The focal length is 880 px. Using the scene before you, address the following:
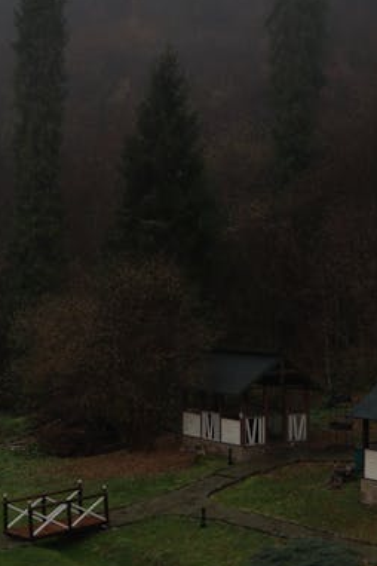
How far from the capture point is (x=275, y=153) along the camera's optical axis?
53.2m

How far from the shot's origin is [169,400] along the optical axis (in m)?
37.6

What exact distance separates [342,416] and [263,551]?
19539mm

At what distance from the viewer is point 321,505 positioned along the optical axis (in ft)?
90.8

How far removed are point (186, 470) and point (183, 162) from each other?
1934cm

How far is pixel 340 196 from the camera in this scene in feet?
161

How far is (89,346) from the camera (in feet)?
118

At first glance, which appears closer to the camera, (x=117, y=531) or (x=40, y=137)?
(x=117, y=531)

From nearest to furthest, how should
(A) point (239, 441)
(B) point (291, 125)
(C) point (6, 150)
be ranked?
1. (A) point (239, 441)
2. (B) point (291, 125)
3. (C) point (6, 150)

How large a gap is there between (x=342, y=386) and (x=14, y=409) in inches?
699

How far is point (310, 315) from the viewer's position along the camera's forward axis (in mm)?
48772

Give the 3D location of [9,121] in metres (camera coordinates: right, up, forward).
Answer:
(-13.74, 12.47, 67.70)

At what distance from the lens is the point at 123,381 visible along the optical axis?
3613 cm

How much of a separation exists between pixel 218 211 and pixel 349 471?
22.6 meters

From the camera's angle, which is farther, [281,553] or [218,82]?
[218,82]

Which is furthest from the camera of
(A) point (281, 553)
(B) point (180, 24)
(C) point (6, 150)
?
(B) point (180, 24)

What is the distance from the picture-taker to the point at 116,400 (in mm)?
36787

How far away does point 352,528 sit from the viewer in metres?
25.5

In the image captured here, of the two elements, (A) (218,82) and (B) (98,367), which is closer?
(B) (98,367)

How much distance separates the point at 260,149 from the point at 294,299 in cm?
1309

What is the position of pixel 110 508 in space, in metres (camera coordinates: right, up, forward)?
(-2.48, -7.21, 29.07)

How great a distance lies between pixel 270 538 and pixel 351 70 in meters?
49.2

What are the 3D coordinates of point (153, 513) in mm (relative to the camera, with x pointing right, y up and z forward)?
(-1065, -7160, 28222)
